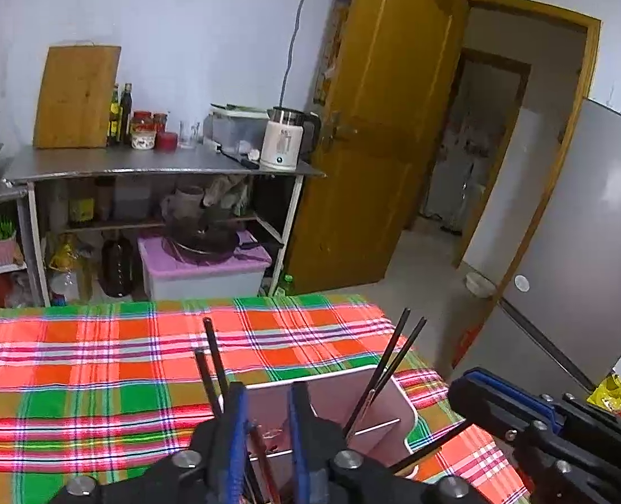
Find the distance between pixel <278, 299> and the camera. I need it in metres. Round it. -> 0.6m
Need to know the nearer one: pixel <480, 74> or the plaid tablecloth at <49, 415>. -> the plaid tablecloth at <49, 415>
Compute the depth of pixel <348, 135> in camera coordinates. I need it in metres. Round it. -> 1.5m
